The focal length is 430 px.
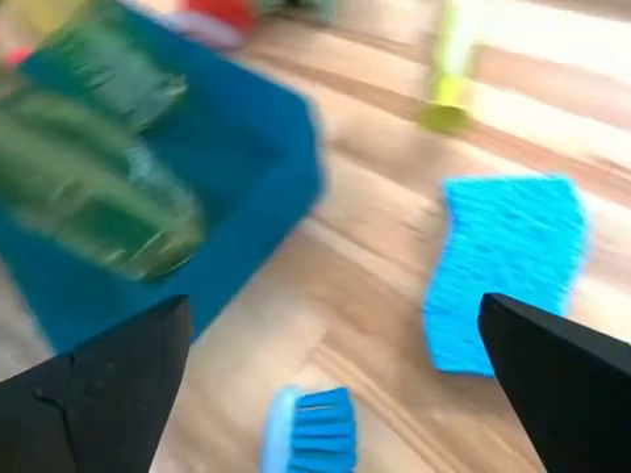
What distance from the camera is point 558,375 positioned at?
0.262 ft

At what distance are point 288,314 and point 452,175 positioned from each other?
0.426 ft

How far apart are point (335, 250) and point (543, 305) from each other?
0.12 m

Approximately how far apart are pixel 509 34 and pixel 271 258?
0.713 ft

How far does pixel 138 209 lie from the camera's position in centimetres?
24.0

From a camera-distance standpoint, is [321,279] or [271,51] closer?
[321,279]

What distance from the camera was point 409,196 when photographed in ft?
0.86

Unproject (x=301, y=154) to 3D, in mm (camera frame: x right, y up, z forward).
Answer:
(-7, 44, 226)

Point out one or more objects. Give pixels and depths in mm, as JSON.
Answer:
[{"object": "blue brush", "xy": [312, 427], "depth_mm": 200}, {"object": "blue sponge", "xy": [505, 268], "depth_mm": 216}]

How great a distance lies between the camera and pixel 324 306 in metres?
0.25

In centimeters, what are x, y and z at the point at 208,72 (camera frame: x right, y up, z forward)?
(-7.4, 11.3, 28.9)

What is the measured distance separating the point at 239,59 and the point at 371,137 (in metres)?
0.14

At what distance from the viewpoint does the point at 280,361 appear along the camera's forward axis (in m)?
0.24

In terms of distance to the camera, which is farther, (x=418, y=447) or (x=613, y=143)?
(x=613, y=143)

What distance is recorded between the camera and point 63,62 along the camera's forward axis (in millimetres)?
284

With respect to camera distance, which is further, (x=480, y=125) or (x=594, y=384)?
(x=480, y=125)

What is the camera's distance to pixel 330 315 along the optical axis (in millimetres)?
247

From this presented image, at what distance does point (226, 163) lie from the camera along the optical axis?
0.31 m
